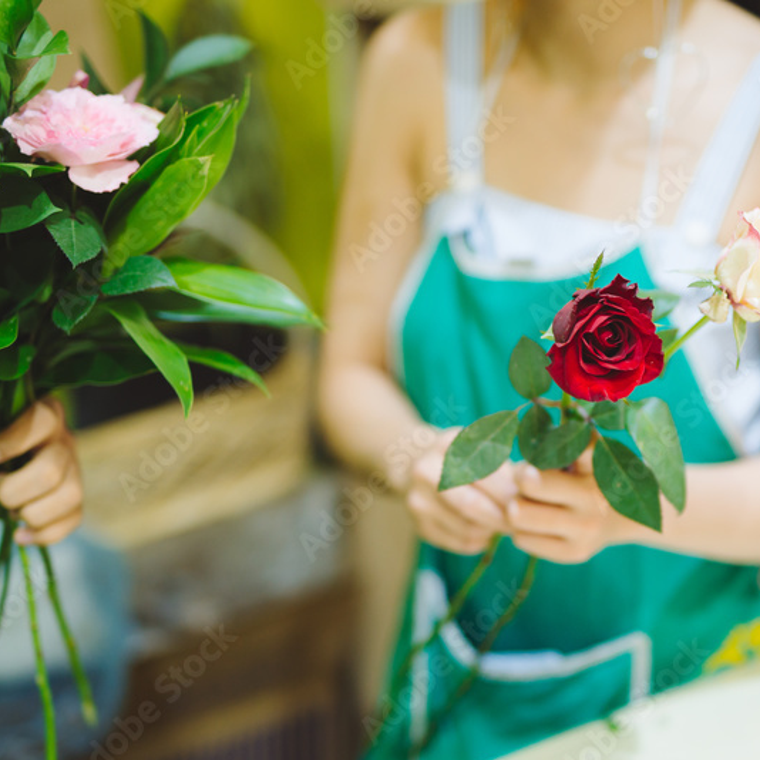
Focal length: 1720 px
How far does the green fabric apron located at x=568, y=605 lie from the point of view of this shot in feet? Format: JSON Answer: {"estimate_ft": 4.2}
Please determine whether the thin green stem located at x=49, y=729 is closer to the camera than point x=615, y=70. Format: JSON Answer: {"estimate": true}
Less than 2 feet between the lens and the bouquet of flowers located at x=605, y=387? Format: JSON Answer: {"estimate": false}
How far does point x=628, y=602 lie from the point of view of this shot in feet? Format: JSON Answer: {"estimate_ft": 4.1}
